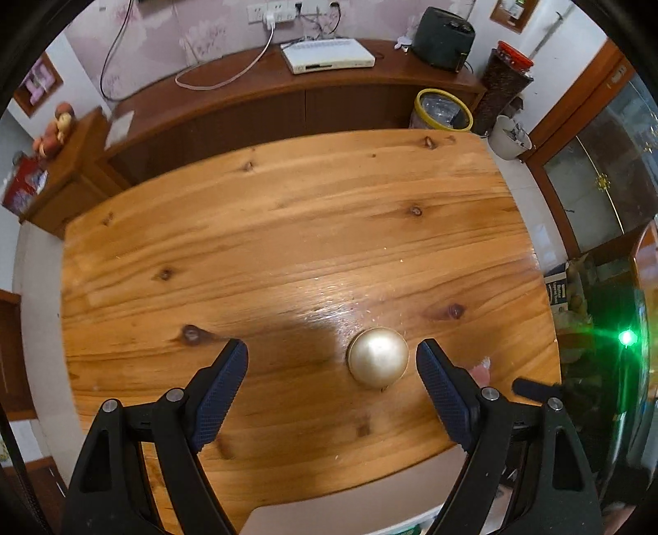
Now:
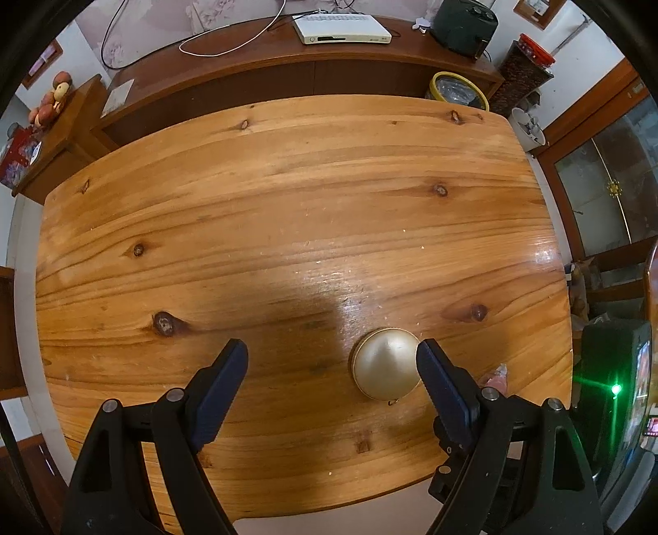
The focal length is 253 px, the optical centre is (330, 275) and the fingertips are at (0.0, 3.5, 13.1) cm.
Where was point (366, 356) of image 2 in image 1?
[359, 352]
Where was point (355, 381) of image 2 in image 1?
[352, 373]
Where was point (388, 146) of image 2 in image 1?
[369, 176]
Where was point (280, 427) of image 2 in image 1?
[291, 416]
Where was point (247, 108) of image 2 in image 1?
[249, 151]
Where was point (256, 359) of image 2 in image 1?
[268, 358]
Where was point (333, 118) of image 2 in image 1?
[322, 156]
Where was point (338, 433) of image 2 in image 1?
[341, 420]
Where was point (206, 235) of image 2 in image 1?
[225, 261]
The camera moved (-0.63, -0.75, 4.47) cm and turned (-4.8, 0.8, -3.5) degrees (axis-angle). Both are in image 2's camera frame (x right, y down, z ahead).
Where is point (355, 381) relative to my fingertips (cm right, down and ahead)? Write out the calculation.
Match in image 1: (352, 373)
Lens distortion: small
Corrected for the turn = (352, 373) rotated by (4.8, -0.8, 3.5) degrees = (343, 350)
Shift in y = 350 - 381 = -31 px
Pixels from centre = 350 - 275 = 75 px
Depth = (focal length × move down - pixels from centre × move ahead) / shift = (253 × (-0.75) - 75 × 4.47) / (-31) = (-189.75 - 335.25) / (-31) = -525 / (-31) = 16.9 cm
Right of the camera ≈ 1.8 cm
Down from the camera ≈ 7.6 cm
Offset = (right, down, depth) - fingertips = (1.8, 7.6, 16.9) - (0.0, 3.5, 13.1) = (1.8, 4.1, 3.8) cm
Would closing now pinch that exact spot? no
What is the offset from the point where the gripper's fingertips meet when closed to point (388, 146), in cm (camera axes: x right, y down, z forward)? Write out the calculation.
Match in image 1: (369, 176)
Lens distortion: too large to triangulate
Estimated depth ≈ 20.4 cm
Right of the camera ≈ 5.2 cm
Down from the camera ≈ -11.7 cm
Offset = (right, down, depth) - fingertips = (5.2, -11.7, 20.4) - (0.0, 3.5, 13.1) = (5.2, -15.2, 7.3) cm
Would closing now pinch that exact spot? no
